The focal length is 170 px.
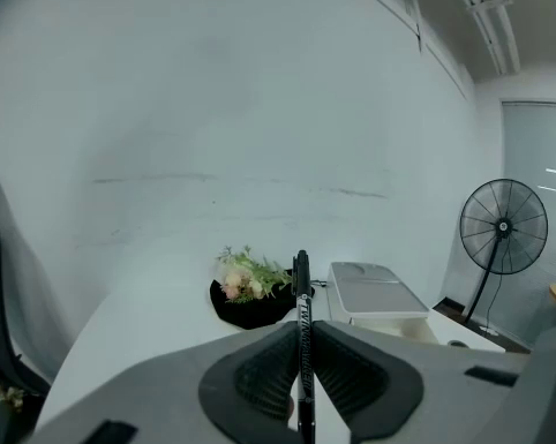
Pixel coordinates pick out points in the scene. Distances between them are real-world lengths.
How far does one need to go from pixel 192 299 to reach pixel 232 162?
0.39 metres

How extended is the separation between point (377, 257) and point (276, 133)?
683mm

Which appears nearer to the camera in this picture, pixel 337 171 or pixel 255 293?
pixel 255 293

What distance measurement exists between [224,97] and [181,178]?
239 mm

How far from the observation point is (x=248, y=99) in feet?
1.43

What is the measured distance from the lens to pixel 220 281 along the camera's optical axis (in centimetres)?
43.1

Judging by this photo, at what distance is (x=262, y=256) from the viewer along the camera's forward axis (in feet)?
1.73

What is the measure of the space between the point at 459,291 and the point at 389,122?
6.761 ft

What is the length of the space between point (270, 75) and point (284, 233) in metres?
0.48

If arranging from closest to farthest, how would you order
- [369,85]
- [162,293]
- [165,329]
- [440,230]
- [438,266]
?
[165,329] → [162,293] → [369,85] → [440,230] → [438,266]

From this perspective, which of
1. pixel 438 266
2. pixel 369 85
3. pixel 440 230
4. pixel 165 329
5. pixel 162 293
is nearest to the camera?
pixel 165 329

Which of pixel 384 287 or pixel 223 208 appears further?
pixel 223 208

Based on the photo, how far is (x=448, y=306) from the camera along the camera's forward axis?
51.95 inches

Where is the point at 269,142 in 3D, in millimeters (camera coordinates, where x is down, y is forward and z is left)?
(-225, 477, 28)

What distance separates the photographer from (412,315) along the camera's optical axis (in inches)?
10.08

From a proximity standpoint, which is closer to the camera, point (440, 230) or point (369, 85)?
point (369, 85)

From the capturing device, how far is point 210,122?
0.42 m

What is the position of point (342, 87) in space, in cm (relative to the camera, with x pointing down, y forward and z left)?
(-48.6, 51.3, -21.0)

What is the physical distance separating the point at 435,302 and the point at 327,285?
5.849ft

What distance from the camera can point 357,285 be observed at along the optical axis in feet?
1.24

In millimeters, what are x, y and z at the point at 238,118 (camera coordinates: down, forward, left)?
(-278, 437, 111)

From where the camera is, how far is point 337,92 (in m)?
0.51

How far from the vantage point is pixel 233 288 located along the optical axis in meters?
0.40
